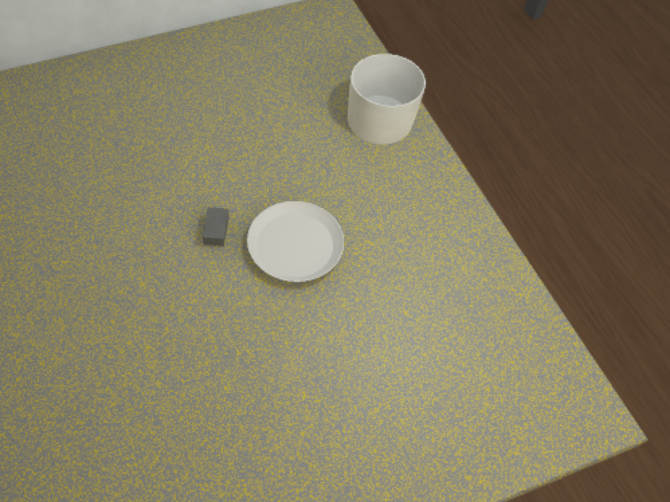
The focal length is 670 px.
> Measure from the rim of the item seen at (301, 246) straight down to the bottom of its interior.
About 1 centimetre
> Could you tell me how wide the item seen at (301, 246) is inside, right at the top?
About 13 centimetres
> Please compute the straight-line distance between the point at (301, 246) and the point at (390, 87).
About 33 centimetres
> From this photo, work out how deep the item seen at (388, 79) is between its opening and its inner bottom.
About 8 centimetres
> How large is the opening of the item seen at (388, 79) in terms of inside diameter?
About 11 centimetres
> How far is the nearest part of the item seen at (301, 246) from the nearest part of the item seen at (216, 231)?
About 3 centimetres
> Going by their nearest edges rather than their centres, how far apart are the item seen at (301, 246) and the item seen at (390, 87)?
About 16 centimetres
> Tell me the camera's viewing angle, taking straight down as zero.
About 33°
